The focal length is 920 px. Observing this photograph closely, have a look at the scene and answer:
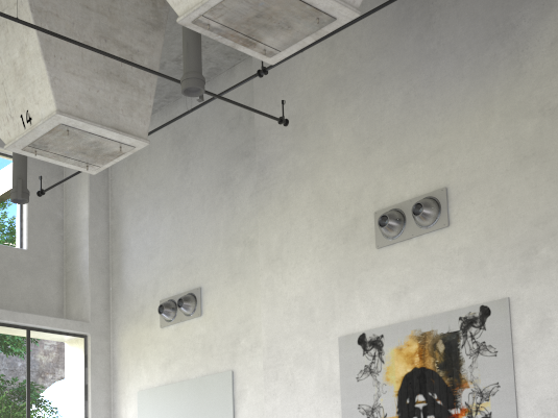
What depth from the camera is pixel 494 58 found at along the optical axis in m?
10.8

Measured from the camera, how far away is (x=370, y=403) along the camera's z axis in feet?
35.4

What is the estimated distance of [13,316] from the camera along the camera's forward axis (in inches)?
569

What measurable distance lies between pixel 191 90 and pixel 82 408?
28.3m

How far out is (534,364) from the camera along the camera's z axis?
946cm

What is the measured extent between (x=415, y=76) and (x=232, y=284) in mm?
4117

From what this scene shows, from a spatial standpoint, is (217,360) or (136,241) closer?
(217,360)

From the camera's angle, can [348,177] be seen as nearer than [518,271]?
No

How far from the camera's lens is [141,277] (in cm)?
1543

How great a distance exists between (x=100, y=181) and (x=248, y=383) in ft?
17.5

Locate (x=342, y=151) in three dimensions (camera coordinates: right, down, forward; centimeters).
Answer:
(79, -69, 1209)

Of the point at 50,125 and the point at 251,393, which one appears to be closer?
the point at 50,125

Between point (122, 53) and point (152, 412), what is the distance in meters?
6.21

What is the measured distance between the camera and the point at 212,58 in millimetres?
14571

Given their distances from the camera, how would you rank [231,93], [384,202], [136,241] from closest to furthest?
[384,202]
[231,93]
[136,241]

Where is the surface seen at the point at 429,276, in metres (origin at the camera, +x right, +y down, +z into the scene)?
(1.71, 0.78, 10.66)

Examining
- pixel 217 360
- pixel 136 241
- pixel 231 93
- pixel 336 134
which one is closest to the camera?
pixel 336 134

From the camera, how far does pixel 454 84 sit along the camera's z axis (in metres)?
11.1

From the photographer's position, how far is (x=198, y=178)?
14844 mm

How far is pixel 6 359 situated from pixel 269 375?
99.7ft

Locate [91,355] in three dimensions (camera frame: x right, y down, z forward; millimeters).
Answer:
(-3185, 2444, 15302)

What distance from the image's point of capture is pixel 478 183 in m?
10.5

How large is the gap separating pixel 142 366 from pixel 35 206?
3618 mm
